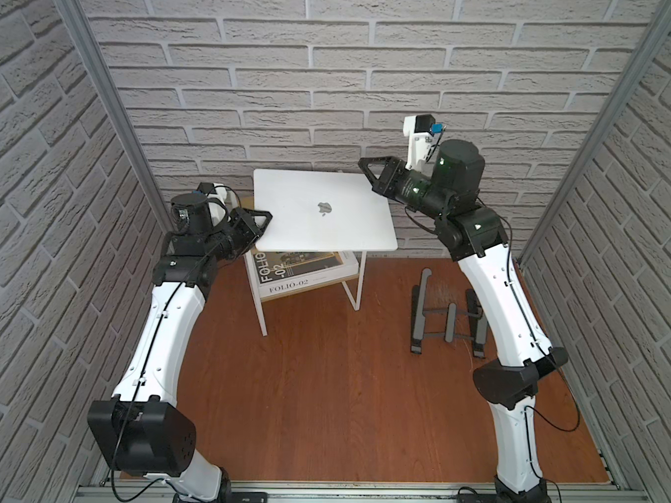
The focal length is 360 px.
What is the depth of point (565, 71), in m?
0.816
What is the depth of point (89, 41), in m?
0.754
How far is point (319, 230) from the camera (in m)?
0.782
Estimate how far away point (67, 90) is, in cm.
72.7
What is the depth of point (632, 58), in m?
0.788
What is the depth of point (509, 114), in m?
0.893
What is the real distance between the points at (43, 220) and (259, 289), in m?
0.436
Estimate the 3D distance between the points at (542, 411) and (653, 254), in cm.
43.6
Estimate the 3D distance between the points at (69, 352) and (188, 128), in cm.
59.7
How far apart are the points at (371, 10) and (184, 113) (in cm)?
49.4
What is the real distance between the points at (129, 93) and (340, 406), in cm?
91.9
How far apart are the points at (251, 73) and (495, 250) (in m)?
0.678
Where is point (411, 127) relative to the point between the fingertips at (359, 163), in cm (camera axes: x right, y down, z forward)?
8.3, -3.3, -7.1
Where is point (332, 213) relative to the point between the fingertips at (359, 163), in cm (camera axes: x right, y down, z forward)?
-5.0, 6.7, 12.5
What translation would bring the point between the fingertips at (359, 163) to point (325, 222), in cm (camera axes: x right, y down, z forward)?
-6.5, 8.9, 11.4
